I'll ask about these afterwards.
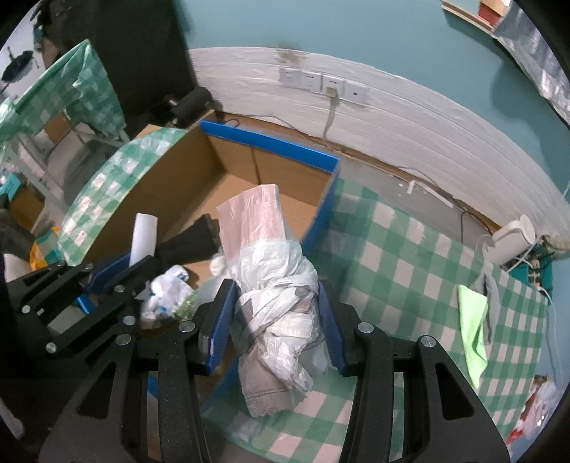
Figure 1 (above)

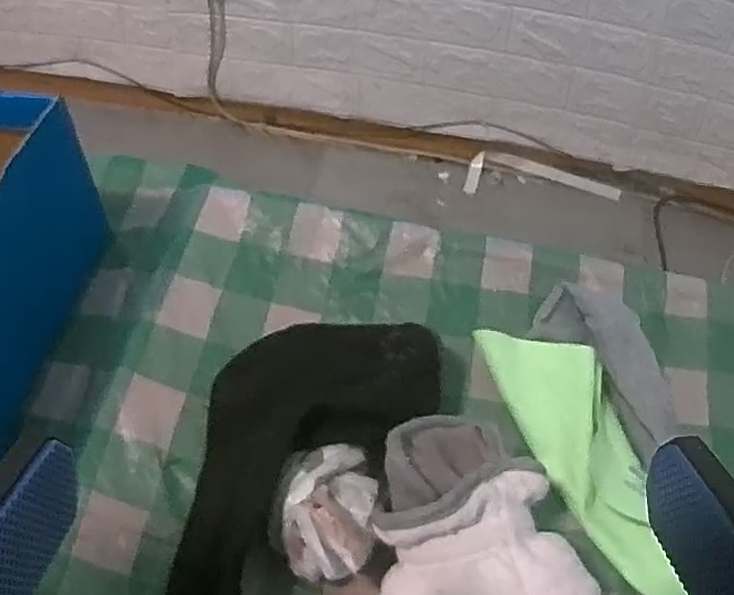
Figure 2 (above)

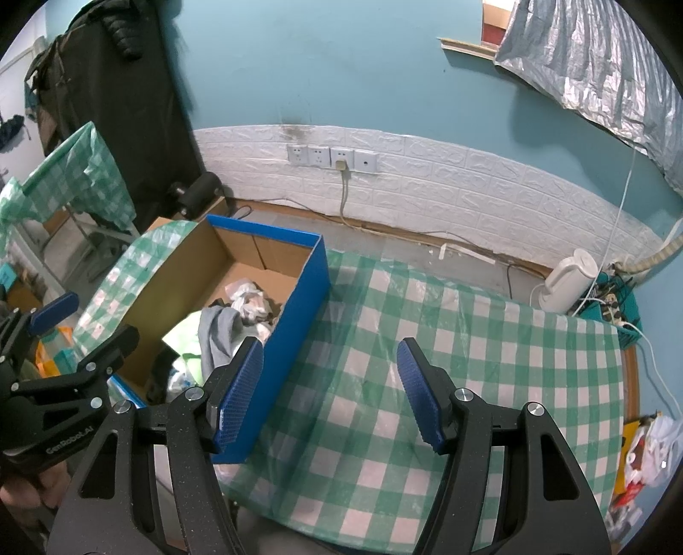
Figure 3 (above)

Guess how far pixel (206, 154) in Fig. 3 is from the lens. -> about 1035 millimeters
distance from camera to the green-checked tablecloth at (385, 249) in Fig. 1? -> about 285 millimeters
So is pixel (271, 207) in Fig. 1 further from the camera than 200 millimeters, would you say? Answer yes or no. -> no
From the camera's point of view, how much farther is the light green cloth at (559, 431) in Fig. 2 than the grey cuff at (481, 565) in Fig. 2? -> about 82 millimeters
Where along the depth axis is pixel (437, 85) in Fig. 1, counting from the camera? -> about 420 millimeters
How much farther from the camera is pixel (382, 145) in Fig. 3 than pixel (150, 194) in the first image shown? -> 480 millimeters
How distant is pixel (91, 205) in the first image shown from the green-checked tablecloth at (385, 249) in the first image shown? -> about 600 millimeters
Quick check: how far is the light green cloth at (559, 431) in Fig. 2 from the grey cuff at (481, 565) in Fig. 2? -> about 107 millimeters
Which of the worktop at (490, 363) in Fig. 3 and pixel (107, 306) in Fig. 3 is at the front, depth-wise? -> the worktop at (490, 363) in Fig. 3
